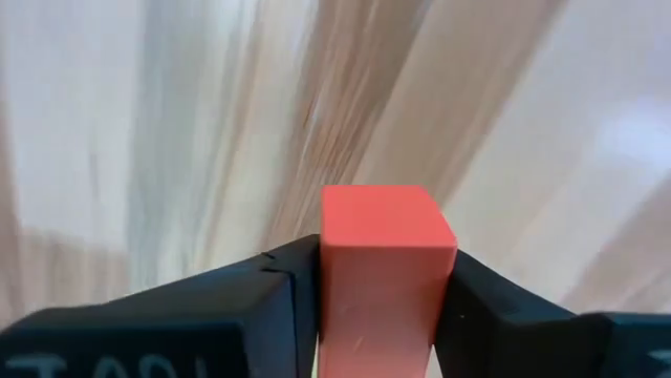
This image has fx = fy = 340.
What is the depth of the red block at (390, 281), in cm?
8.2
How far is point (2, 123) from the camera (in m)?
0.127
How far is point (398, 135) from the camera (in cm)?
13.5
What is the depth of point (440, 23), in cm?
11.6
